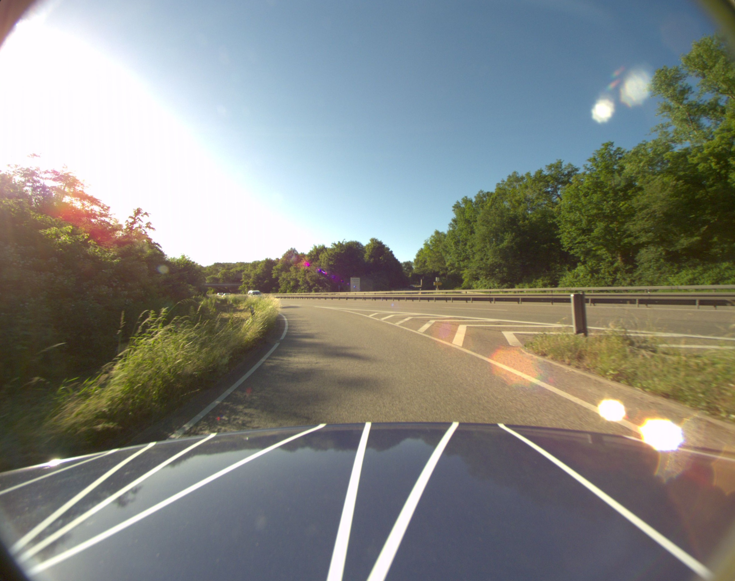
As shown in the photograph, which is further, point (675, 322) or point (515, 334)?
point (675, 322)

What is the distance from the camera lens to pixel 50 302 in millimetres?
6293

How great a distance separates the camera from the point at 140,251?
1289cm

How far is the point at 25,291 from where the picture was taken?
5.75 m

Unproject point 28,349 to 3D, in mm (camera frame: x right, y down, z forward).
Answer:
(-6254, 1021, 4738)

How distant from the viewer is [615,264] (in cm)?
3074

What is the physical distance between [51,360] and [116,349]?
165 cm

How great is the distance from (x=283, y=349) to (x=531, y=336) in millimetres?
7550

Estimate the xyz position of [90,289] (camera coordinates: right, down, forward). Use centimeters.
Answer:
(-789, -12, 731)

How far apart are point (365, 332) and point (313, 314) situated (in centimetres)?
838

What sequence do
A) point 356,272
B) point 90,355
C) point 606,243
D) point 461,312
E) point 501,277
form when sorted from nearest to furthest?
point 90,355 < point 461,312 < point 606,243 < point 501,277 < point 356,272

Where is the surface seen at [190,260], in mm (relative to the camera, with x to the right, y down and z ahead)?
(-19397, -3575, 27975)

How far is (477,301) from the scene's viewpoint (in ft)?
72.8

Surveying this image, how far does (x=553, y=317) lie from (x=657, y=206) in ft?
78.2

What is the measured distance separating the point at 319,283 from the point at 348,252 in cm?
1230

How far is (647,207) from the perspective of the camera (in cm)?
2521

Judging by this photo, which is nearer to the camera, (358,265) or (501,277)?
(501,277)

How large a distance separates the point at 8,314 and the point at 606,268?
42.9 metres

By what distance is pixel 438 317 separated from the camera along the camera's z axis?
12.7m

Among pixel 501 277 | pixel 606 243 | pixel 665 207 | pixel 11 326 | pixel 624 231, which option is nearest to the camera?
pixel 11 326

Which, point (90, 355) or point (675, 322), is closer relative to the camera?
point (90, 355)

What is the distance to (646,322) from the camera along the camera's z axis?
359 inches

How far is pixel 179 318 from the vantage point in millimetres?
11838
